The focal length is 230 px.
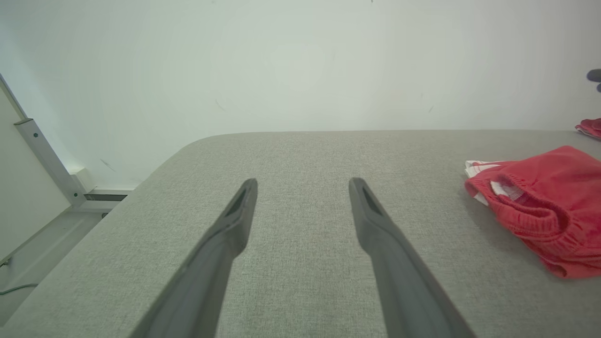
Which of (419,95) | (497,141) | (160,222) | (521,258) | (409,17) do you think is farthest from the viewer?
(419,95)

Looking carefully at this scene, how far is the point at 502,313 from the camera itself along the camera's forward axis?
0.175 metres

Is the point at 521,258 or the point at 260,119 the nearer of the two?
the point at 521,258

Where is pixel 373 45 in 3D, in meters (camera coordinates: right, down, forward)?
(0.174, -0.325, 0.545)

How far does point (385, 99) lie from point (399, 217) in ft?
1.485

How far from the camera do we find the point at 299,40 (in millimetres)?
551

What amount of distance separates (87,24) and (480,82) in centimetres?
104.0

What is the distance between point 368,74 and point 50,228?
1.076 m

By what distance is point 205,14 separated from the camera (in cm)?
53.6

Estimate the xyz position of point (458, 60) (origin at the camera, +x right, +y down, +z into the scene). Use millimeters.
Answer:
(387, -294, 547)

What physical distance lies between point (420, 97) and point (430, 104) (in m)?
0.036

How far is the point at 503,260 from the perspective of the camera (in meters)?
0.207

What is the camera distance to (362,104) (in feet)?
2.032

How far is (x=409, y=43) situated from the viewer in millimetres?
537

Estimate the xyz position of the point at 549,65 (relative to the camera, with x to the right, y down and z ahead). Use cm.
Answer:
(62.4, -28.8, 53.2)

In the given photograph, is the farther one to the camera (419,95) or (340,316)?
(419,95)

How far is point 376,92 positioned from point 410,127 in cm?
14.5

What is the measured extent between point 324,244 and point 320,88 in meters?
0.483

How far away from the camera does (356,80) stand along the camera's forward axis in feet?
1.929

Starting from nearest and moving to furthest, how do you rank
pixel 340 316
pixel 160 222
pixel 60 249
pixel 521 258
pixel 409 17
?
pixel 340 316 < pixel 521 258 < pixel 160 222 < pixel 409 17 < pixel 60 249

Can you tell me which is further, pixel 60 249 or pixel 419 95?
pixel 60 249

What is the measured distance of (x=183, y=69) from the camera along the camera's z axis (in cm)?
60.5

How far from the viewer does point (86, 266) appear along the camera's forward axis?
235 mm
